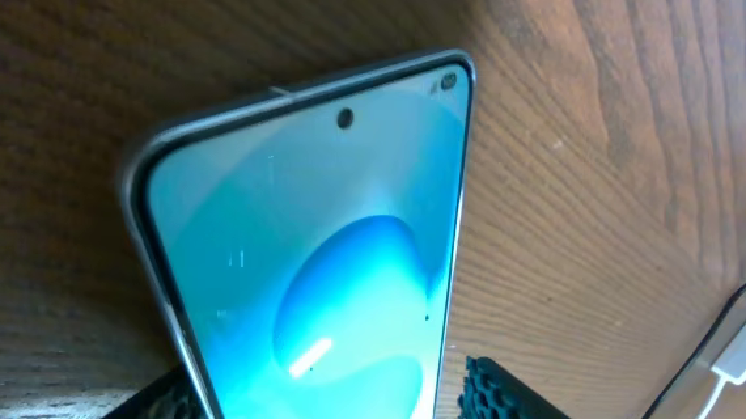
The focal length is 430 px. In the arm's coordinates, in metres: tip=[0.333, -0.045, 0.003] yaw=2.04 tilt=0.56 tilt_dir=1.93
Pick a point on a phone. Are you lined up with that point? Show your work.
Phone: at (292, 190)
Going straight down, the gripper lands at: (327, 377)
Offset right in the picture ≈ -0.007 m
Offset up in the picture ≈ 0.048 m
Picture right, in the arm's axes = (cos(yaw), sin(yaw)) = (cos(2.04), sin(2.04)) = (-0.452, 0.892)
Picture up, in the arm's axes = (-sin(yaw), cos(yaw)) = (-0.892, -0.452)
Move = offset right × picture right + offset up × picture up = -0.007 × (-0.452, 0.892) + 0.048 × (-0.892, -0.452) = (-0.040, -0.028) m
Target = tip + move = (0.333, -0.045) + (-0.040, -0.028) = (0.293, -0.073) m
Length of the move = √((-0.040)² + (-0.028)²) = 0.049 m
Lined up (within 0.02 m)? 0.049 ≥ 0.02, so no
